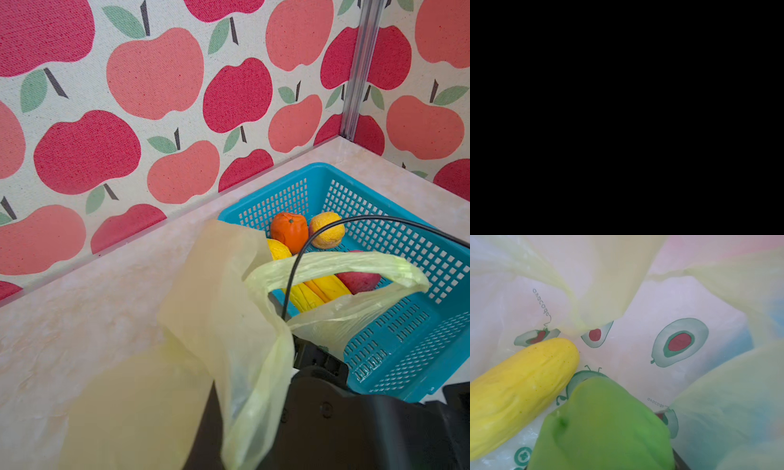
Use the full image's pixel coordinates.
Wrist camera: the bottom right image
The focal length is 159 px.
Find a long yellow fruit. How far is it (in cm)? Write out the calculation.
Location: (508, 399)
Opposite edges: (486, 372), (528, 424)
Apparent span = √((528 - 486)² + (424 - 372)²) = 67 px
Actual span ≈ 5.4 cm
Distance = focal length · actual span / apparent span = 159 · 5.4 / 67 = 12.8 cm
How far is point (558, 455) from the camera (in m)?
0.07
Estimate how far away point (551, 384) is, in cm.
14.3
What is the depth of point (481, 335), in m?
0.17
